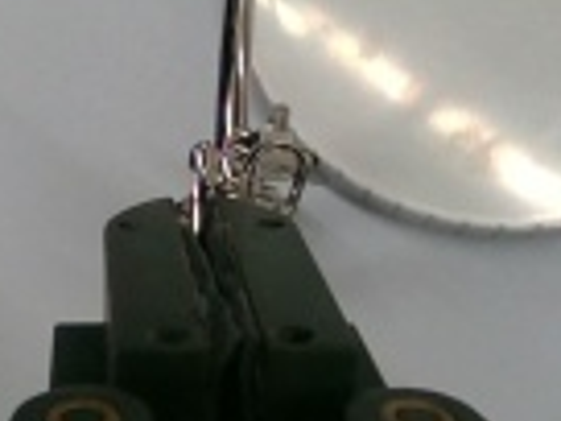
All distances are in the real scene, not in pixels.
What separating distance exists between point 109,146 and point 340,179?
80mm

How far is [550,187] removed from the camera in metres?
0.28

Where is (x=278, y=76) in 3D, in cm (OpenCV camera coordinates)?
(-0.2, -4.3, 29.5)

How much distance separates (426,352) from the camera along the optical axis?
0.954ft

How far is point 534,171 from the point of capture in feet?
0.93

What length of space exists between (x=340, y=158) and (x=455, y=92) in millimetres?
41

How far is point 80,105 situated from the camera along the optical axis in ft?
1.01

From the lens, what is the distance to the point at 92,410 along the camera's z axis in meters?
0.07

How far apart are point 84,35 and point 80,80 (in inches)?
0.66

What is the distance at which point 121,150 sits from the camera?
0.31 metres

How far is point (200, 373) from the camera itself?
8.0 centimetres

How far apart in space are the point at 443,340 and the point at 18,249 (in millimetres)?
143

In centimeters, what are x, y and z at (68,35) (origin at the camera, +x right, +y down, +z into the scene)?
(-7.6, -6.3, 31.3)

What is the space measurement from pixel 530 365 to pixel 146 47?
161mm

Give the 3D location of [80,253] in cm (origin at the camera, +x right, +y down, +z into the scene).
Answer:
(-6.9, 1.5, 30.2)

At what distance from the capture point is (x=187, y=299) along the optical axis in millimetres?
89

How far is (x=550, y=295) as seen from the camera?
0.29 metres
